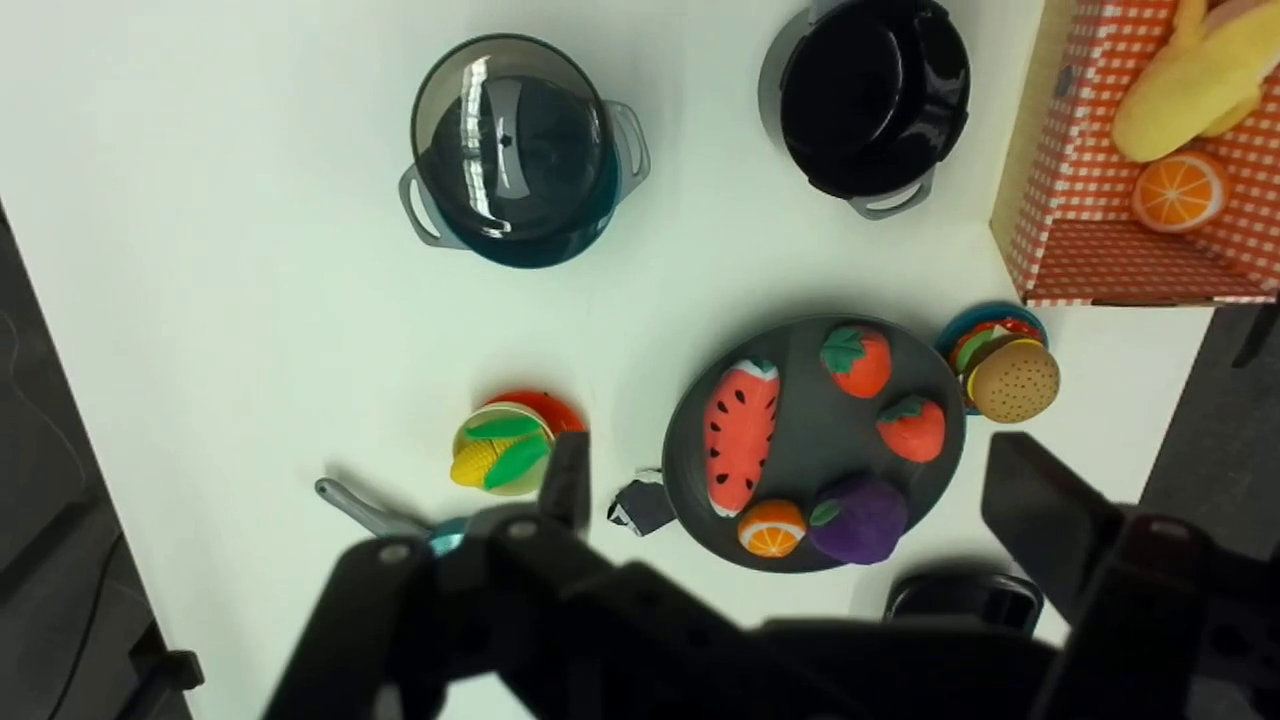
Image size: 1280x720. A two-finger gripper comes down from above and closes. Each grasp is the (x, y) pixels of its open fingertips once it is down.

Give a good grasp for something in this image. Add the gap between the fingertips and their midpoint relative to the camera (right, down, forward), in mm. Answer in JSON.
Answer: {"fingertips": [[335, 517], [374, 474]], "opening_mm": 57, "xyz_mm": [-242, 112, 616]}

